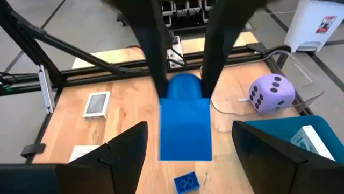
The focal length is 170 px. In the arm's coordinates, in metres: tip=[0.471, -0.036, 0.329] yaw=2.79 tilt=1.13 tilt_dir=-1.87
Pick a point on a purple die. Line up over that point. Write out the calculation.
Purple die: pixel (271, 93)
Spot straight below the gripper: (189, 127)
Error right in the picture ≈ 0.203 m
Error up in the picture ≈ 0.235 m
Picture right, in the arm's axes = (cos(yaw), sin(yaw)) = (cos(2.79), sin(2.79)) = (-0.939, 0.344)
Picture up, in the arm's axes = (-sin(yaw), cos(yaw)) = (-0.344, -0.939)
Move = error right * picture right + error up * picture up = 0.203 * (-0.939, 0.344) + 0.235 * (-0.344, -0.939) = (-0.271, -0.151) m
Target = tip + move = (0.471, -0.036) + (-0.271, -0.151) = (0.200, -0.187) m
Distance to move = sqrt((-0.271)^2 + (-0.151)^2) = 0.310 m
Lined up already (within 0.02 m)? 0.310 >= 0.02, so no
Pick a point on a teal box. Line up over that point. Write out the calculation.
Teal box: pixel (306, 140)
Spot straight below the gripper: (189, 127)
Error right in the picture ≈ 0.244 m
Error up in the picture ≈ 0.126 m (measured parallel to the ground, though from here the point appears below the landing spot)
Picture right, in the arm's axes = (cos(yaw), sin(yaw)) = (cos(2.79), sin(2.79)) = (-0.939, 0.344)
Picture up, in the arm's axes = (-sin(yaw), cos(yaw)) = (-0.344, -0.939)
Move = error right * picture right + error up * picture up = 0.244 * (-0.939, 0.344) + 0.126 * (-0.344, -0.939) = (-0.272, -0.034) m
Target = tip + move = (0.471, -0.036) + (-0.272, -0.034) = (0.199, -0.070) m
Distance to move = sqrt((-0.272)^2 + (-0.034)^2) = 0.274 m
Lined up already (within 0.02 m)? 0.274 >= 0.02, so no
